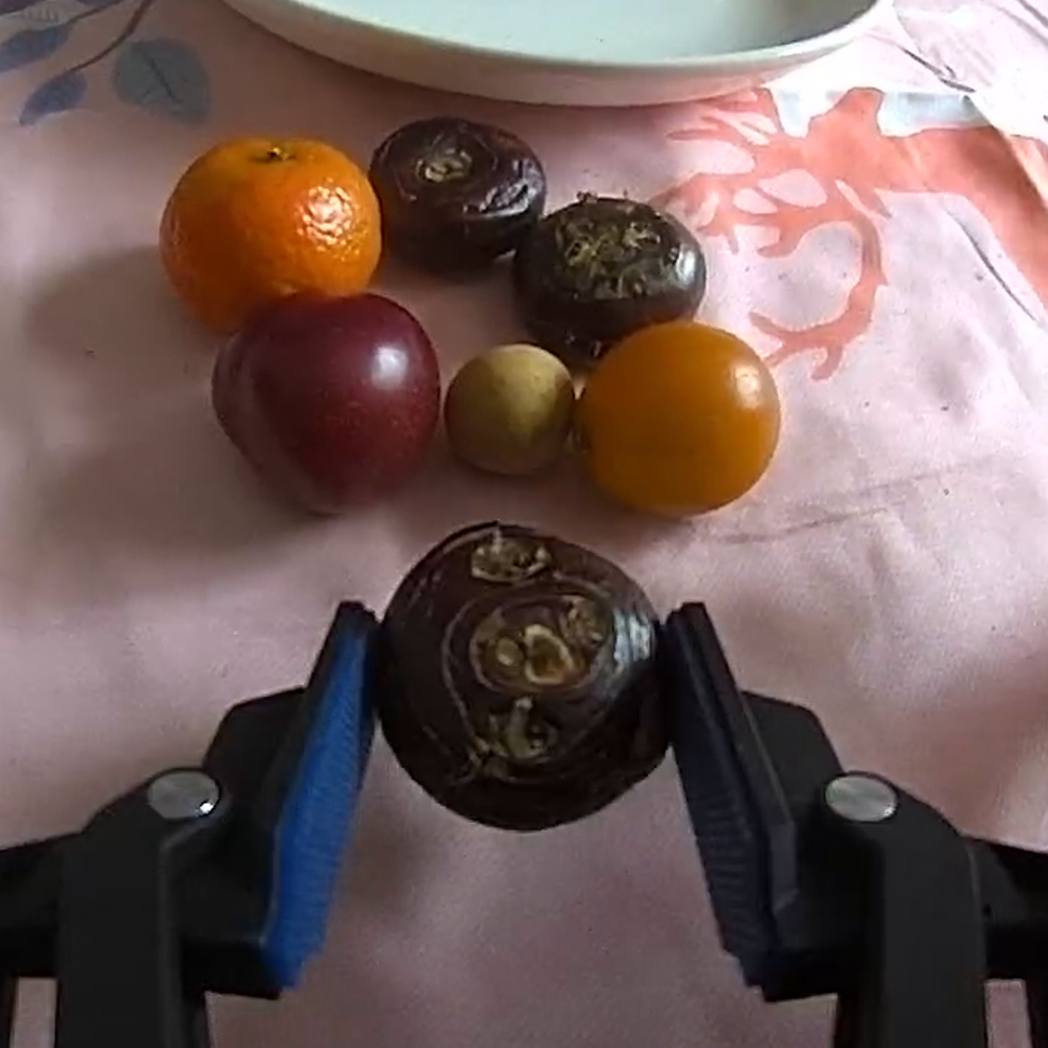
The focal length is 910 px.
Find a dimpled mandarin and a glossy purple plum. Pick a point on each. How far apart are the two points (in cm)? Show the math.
Dimpled mandarin: pixel (270, 227), depth ~ 16.4 cm
Glossy purple plum: pixel (329, 398), depth ~ 14.5 cm
Difference across the image ~ 3.5 cm
Depth difference = 16.4 - 14.5 = 1.9 cm
Total distance = sqrt(difference across the image**2 + depth difference**2) = sqrt(3.5**2 + 1.9**2) = 4.0 cm
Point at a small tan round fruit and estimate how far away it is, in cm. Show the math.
Position in the image: (507, 409)
Opposite edges: (502, 475), (515, 344)
Size in pixels = sqrt((515 - 502)**2 + (475 - 344)**2) = 132 px
Real size ~ 2.4 cm
Depth = focal length * real size / size in pixels = 910 * 2.4 / 132 = 16.5 cm
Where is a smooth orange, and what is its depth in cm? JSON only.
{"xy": [678, 417], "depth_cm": 15.4}
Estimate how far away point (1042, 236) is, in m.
0.243
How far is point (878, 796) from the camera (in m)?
0.076
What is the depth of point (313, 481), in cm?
14.8
